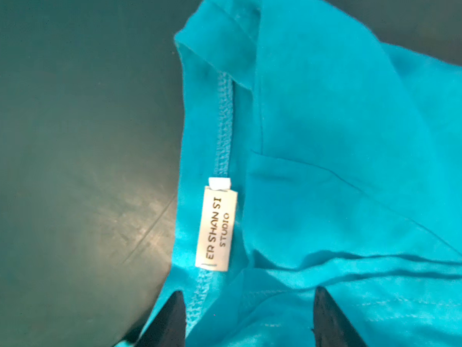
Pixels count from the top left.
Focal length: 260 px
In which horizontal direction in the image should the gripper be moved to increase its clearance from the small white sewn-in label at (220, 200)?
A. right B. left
A.
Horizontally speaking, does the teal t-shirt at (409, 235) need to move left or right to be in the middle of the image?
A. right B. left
B.
